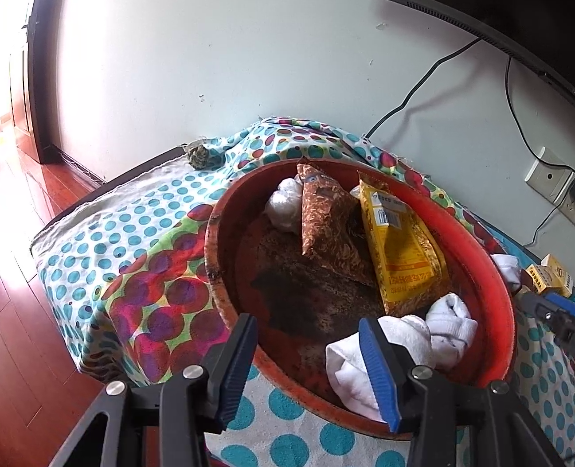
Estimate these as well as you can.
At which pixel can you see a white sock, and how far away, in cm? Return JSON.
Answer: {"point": [283, 208], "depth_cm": 25.8}
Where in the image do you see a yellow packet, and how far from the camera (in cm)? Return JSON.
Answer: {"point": [400, 251], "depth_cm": 23.5}
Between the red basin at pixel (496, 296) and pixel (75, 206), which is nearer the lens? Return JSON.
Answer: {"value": "red basin at pixel (496, 296)"}
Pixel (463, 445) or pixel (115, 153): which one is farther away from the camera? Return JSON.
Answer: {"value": "pixel (115, 153)"}
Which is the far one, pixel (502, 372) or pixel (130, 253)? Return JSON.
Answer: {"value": "pixel (130, 253)"}
